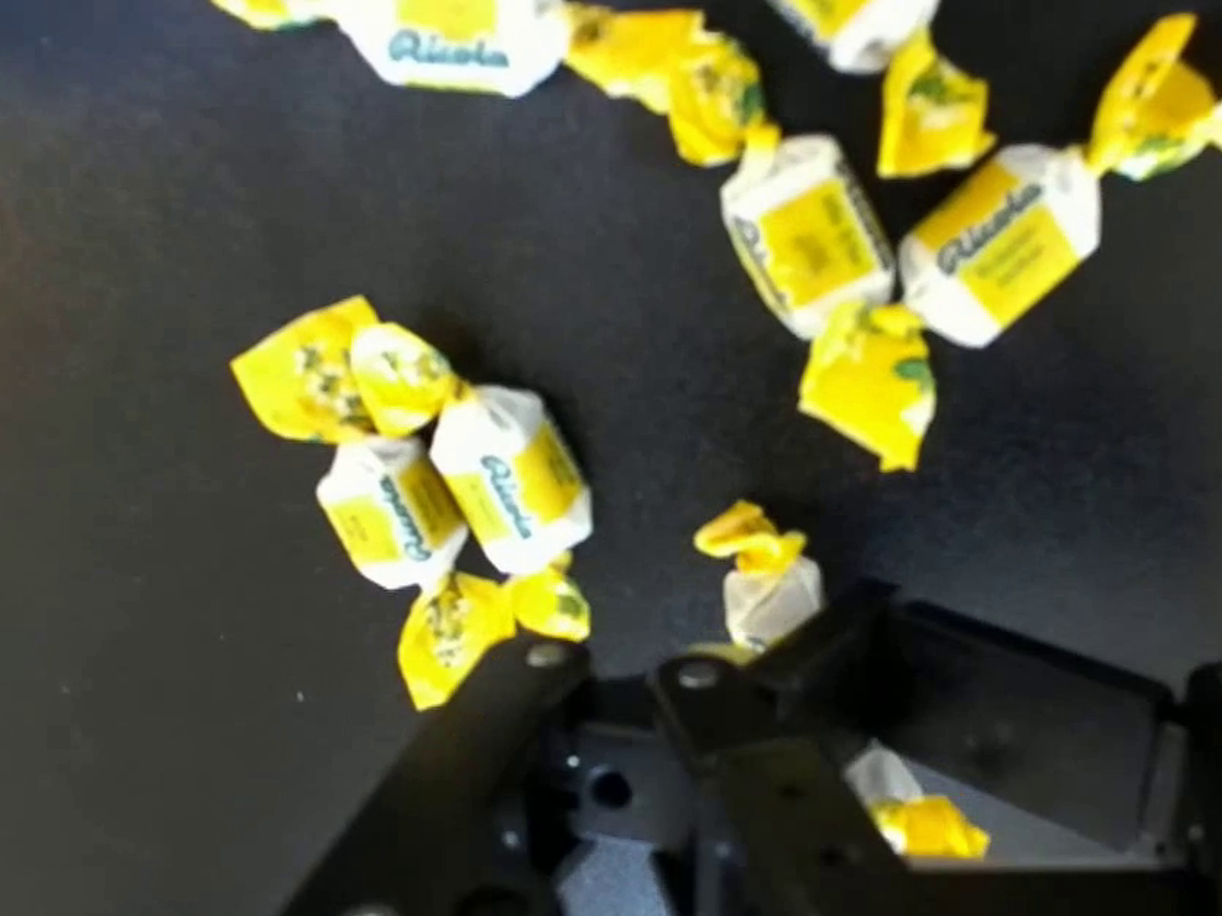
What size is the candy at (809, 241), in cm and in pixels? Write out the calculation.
Actual size ≈ 2.1 cm
Edges: (763, 148), (841, 304)
Size in pixels = √((841 - 763)² + (304 - 148)²) = 174 px
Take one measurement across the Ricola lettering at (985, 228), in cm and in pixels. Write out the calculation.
Actual size ≈ 1.4 cm
Edges: (939, 266), (1038, 186)
Size in pixels = √((1038 - 939)² + (266 - 186)²) = 127 px
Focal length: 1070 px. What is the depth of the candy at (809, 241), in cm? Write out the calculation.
Distance = focal length · actual size / size in pixels = 1070 · 2.1 / 174 = 12.9 cm
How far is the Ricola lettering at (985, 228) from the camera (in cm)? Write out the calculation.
Distance = focal length · actual size / size in pixels = 1070 · 1.4 / 127 = 11.8 cm
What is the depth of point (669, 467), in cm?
16.4
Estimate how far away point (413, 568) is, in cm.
15.9
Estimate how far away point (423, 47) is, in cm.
12.5
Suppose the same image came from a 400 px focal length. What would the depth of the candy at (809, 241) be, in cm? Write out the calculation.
Distance = focal length · actual size / size in pixels = 400 · 2.1 / 174 = 4.8 cm
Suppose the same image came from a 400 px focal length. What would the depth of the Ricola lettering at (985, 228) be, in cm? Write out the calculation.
Distance = focal length · actual size / size in pixels = 400 · 1.4 / 127 = 4.4 cm
